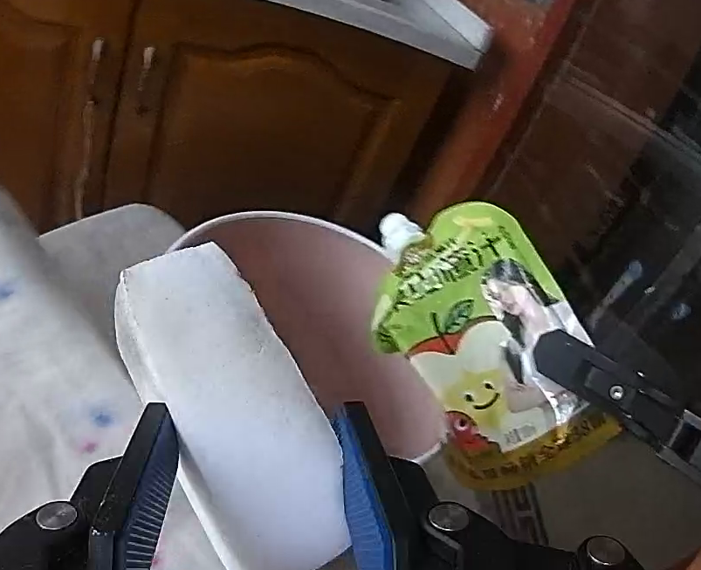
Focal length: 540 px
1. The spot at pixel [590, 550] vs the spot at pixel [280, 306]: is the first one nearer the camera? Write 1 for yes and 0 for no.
1
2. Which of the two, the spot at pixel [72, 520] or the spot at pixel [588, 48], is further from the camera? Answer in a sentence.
When the spot at pixel [72, 520] and the spot at pixel [588, 48] are compared by camera distance, the farther is the spot at pixel [588, 48].
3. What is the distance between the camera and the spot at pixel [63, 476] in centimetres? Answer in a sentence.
The z-distance from the camera to the spot at pixel [63, 476] is 20.4 cm.
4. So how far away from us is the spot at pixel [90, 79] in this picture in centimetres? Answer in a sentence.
From where the picture was taken, the spot at pixel [90, 79] is about 63.9 cm away.
